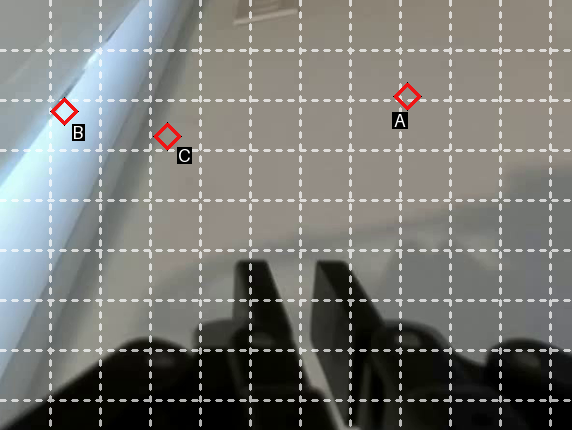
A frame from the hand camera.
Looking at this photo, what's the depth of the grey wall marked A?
Roughly 502 mm
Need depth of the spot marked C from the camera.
Roughly 529 mm
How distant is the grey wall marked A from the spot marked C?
Roughly 172 mm
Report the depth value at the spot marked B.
Roughly 511 mm
